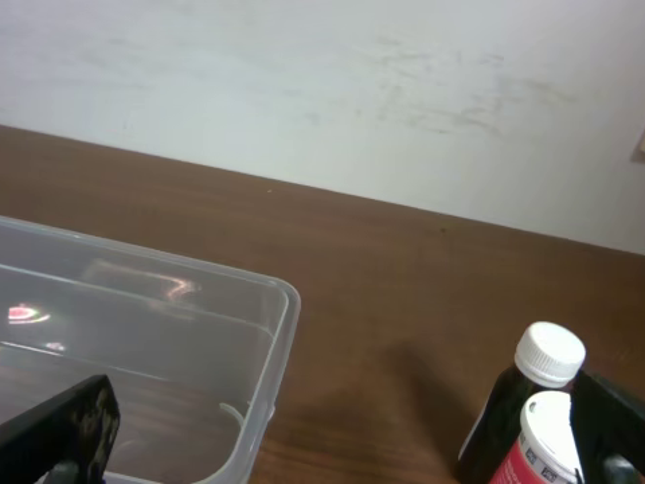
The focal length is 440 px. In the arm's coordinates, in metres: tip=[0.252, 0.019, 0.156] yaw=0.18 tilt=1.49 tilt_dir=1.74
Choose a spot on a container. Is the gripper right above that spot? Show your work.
Container: at (43, 307)
Where the gripper would land: below the picture
Error right in the picture ≈ -0.168 m
Error up in the picture ≈ 0.158 m
Picture right, in the arm's axes = (cos(yaw), sin(yaw)) = (cos(0.18), sin(0.18)) = (0.984, 0.179)
Picture up, in the arm's axes = (-sin(yaw), cos(yaw)) = (-0.179, 0.984)
Move = error right * picture right + error up * picture up = -0.168 * (0.984, 0.179) + 0.158 * (-0.179, 0.984) = (-0.194, 0.125) m
Goal = tip + move = (0.252, 0.019) + (-0.194, 0.125) = (0.058, 0.144) m
Length of the move = sqrt((-0.194)^2 + 0.125^2) = 0.231 m
Lined up (within 0.02 m)? 0.231 >= 0.02, so no
